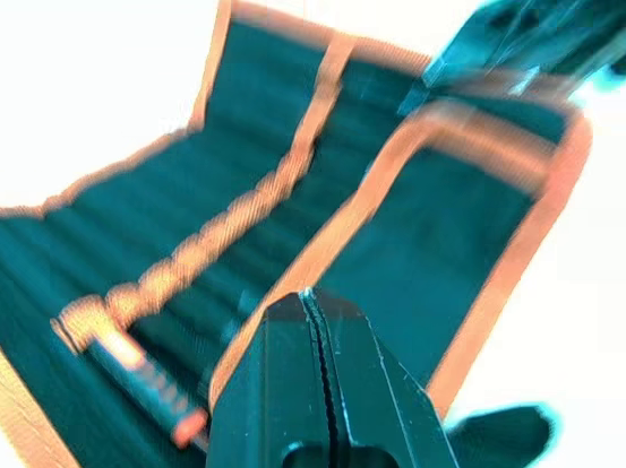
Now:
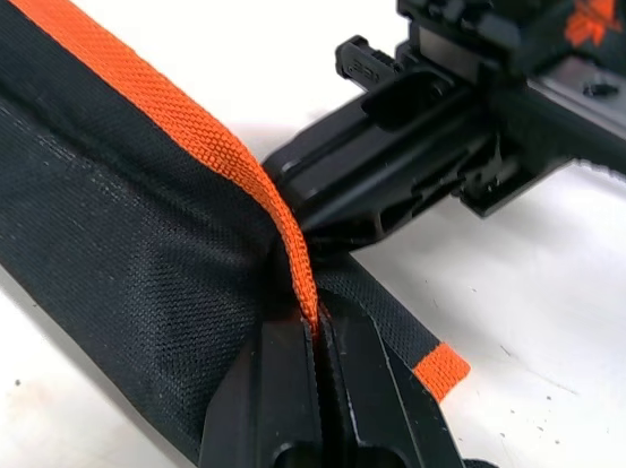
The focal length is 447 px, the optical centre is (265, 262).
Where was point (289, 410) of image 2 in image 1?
on the gripper
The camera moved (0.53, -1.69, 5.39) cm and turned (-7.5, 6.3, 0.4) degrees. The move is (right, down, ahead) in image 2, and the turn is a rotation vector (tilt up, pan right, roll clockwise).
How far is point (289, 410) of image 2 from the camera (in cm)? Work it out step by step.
Match in image 1: it moves with the camera, so can't triangulate
Estimated depth ~ 6.1 cm
